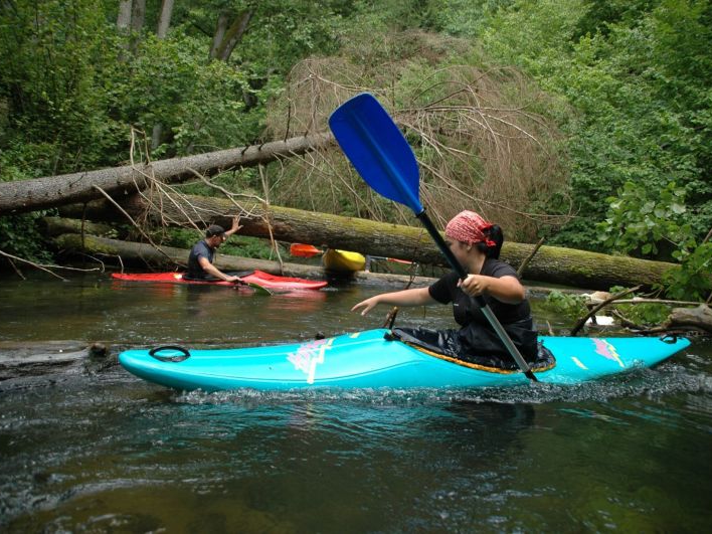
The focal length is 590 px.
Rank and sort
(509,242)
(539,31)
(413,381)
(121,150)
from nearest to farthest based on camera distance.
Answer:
(413,381)
(509,242)
(121,150)
(539,31)

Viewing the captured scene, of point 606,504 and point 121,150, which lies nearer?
point 606,504

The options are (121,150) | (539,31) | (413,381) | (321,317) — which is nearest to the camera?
(413,381)

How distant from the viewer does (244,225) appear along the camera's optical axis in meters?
8.13

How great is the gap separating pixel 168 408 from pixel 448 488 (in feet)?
5.13

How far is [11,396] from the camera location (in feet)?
10.4

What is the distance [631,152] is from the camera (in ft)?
38.3

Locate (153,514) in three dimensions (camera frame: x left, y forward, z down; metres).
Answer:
(0.69, 2.05, 0.85)

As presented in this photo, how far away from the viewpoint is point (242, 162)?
342 inches

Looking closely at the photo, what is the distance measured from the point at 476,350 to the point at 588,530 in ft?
5.31

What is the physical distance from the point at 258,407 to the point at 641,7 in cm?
1853

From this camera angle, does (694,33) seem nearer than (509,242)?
No

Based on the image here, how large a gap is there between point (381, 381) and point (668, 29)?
1150 centimetres

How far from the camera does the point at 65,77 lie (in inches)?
333

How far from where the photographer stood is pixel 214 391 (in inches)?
129

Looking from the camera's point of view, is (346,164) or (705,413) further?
(346,164)

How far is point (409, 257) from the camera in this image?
8.16m

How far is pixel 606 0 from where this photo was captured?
18.6 meters

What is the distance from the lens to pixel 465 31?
20986 mm

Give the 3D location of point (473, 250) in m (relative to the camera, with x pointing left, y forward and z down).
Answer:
(-0.70, 3.53, -0.10)

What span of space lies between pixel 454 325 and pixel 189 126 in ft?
22.0

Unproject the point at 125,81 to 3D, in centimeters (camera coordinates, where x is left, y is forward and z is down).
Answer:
(390, 1017, -313)

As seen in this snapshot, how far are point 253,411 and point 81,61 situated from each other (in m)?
7.28
